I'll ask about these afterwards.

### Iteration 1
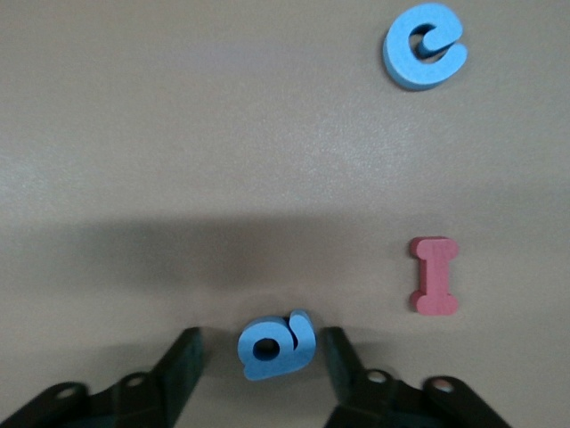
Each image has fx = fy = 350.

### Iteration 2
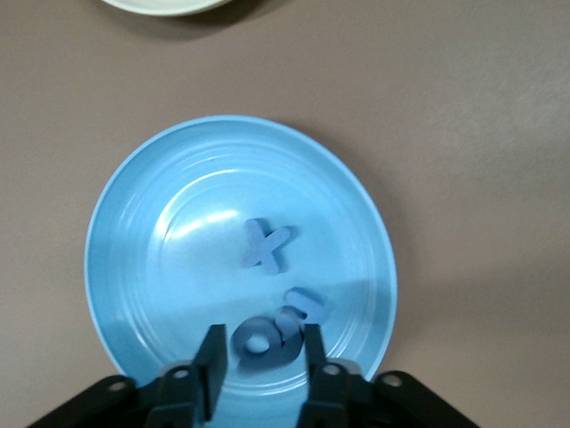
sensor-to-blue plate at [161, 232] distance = 238 mm
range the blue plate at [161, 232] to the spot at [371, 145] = 151 mm

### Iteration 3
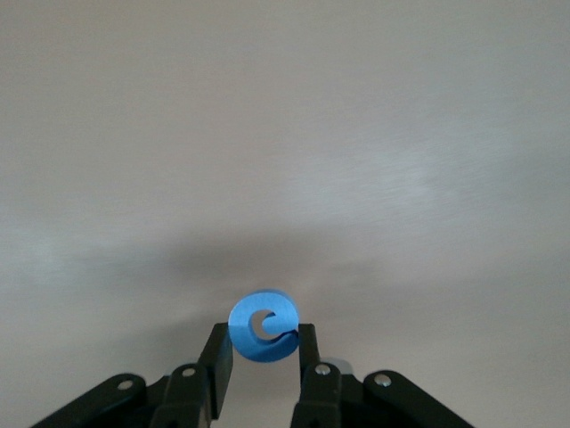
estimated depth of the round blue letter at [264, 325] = 149 mm

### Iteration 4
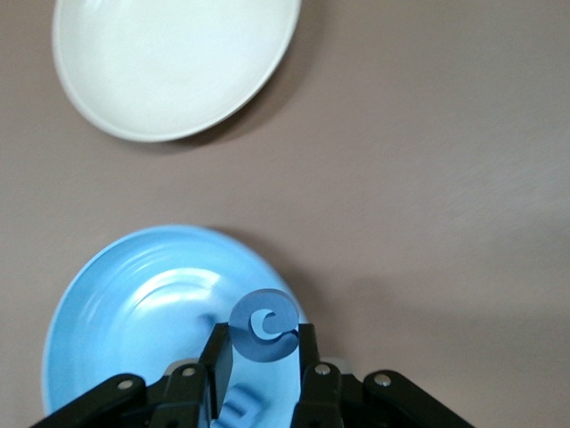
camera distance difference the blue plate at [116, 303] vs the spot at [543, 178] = 49 mm
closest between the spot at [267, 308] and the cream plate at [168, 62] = the spot at [267, 308]
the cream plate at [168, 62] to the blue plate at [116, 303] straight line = 195 mm
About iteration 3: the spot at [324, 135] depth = 213 mm

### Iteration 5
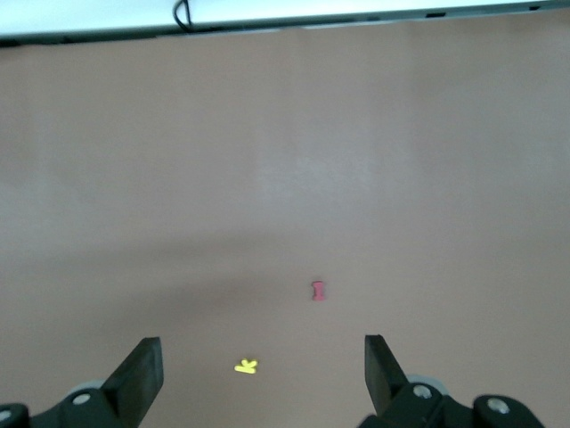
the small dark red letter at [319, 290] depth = 586 mm
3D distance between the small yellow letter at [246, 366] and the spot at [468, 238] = 444 mm
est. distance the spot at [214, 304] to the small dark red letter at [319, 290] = 179 mm
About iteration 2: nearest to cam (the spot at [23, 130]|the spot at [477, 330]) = the spot at [477, 330]
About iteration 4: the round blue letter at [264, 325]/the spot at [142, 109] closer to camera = the round blue letter at [264, 325]
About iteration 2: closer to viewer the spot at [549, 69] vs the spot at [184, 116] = the spot at [549, 69]
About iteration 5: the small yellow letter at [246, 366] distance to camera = 581 mm
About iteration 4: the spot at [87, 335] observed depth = 258 mm
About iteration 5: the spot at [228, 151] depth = 575 mm
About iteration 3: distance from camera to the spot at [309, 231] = 213 mm
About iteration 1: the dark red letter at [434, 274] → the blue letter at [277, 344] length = 72 mm
